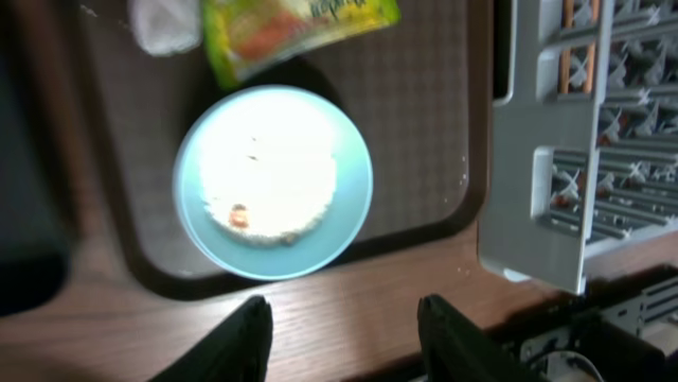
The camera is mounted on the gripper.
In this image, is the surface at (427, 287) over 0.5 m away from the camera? No.
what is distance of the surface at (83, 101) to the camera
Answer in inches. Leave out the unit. 8.0
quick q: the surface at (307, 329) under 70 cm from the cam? Yes.
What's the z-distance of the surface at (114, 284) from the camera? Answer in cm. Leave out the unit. 23.4
